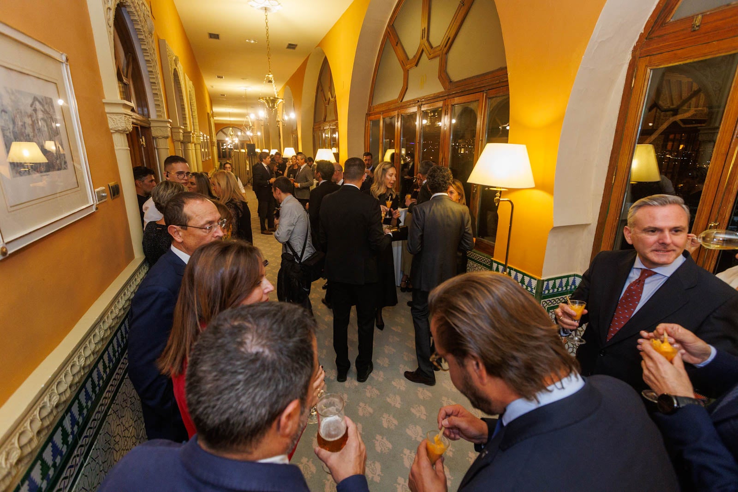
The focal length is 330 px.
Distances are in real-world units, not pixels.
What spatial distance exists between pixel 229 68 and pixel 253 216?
4.58 metres

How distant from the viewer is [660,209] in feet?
4.91

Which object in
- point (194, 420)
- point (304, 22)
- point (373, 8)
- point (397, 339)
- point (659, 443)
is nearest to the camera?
point (194, 420)

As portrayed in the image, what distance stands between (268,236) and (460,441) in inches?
238

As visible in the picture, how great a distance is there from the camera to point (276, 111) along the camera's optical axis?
1387 centimetres

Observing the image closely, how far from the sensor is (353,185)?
271cm

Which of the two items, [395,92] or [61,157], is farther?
[395,92]

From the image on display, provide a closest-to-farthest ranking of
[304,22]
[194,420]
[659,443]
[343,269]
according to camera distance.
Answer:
1. [194,420]
2. [659,443]
3. [343,269]
4. [304,22]

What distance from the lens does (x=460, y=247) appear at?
2902 millimetres

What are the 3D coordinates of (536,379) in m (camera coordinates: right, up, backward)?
(0.42, -0.34, -0.83)

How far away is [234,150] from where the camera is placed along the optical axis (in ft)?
68.9

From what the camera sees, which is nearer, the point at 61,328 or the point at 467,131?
the point at 61,328

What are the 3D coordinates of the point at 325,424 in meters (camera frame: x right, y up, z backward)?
(-0.15, -0.60, -1.10)

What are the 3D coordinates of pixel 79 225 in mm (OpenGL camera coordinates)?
(-1503, 108, -1715)

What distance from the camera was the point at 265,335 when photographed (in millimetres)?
714

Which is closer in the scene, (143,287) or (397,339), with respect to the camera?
(143,287)

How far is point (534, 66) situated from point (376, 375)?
294 cm

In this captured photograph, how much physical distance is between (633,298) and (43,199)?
105 inches

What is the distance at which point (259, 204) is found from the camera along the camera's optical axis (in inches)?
302

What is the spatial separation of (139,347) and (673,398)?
6.39ft

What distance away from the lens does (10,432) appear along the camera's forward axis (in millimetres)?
1002

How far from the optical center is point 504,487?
72 cm

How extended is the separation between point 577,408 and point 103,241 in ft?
8.05
